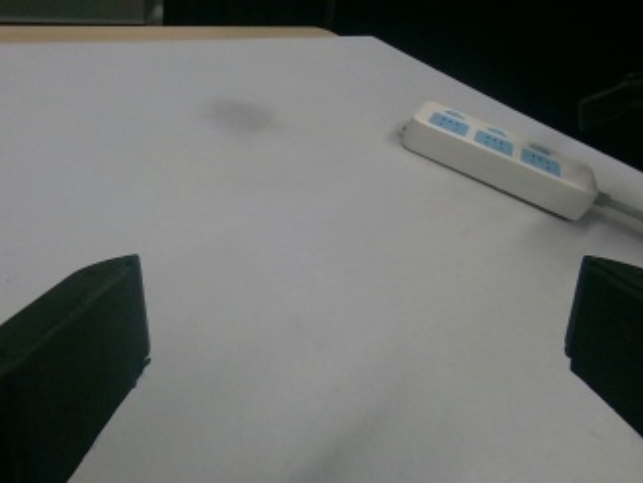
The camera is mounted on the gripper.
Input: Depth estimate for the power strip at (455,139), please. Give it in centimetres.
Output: 37.3 cm
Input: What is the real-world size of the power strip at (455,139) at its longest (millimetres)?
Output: 163 mm
